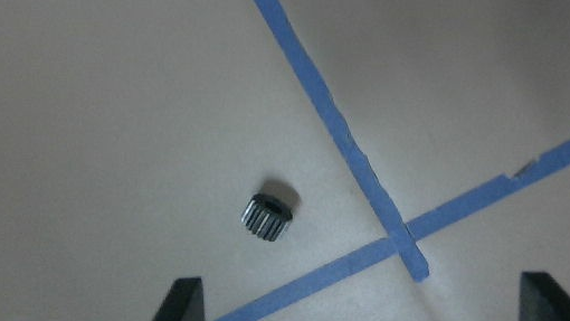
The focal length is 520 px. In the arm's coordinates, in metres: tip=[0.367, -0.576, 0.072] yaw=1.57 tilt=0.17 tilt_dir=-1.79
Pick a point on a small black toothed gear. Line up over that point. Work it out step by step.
Small black toothed gear: at (266, 216)
Going straight down, the gripper lands at: (375, 211)
Error right in the picture ≈ -0.052 m
Error up in the picture ≈ -0.003 m
Picture right, in the arm's axes = (cos(yaw), sin(yaw)) = (cos(1.57), sin(1.57)) = (0.001, 1.000)
Picture up, in the arm's axes = (-sin(yaw), cos(yaw)) = (-1.000, 0.001)
Move = error right × picture right + error up × picture up = -0.052 × (0.001, 1.000) + (-0.003) × (-1.000, 0.001) = (0.003, -0.052) m
New position = tip + move = (0.367, -0.576) + (0.003, -0.052) = (0.370, -0.628) m
Length of the move = √(0.003² + (-0.052)²) = 0.052 m
Lined up to begin with (within 0.02 m)? 0.052 ≥ 0.02, so no
